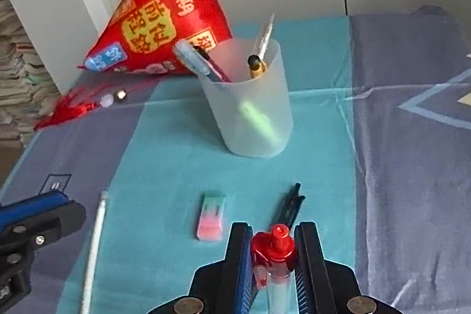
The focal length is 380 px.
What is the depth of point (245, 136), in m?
0.343
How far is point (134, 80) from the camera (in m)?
0.507
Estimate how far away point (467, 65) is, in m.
0.402
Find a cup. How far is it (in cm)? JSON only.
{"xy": [251, 109], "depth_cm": 31.6}
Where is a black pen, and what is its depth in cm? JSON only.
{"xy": [291, 198], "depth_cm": 31.7}
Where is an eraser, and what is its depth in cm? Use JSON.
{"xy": [212, 214], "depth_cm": 31.7}
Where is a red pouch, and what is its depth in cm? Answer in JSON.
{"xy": [165, 17], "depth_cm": 41.4}
